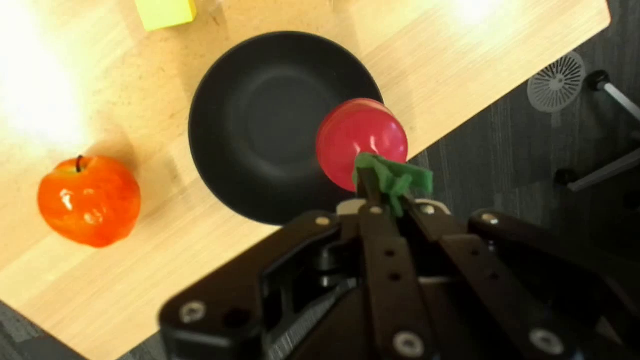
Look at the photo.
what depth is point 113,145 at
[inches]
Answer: about 14.7 inches
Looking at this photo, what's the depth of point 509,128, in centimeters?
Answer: about 130.8 centimeters
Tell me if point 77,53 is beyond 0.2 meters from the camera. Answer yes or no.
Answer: yes
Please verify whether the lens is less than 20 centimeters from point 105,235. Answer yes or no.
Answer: no
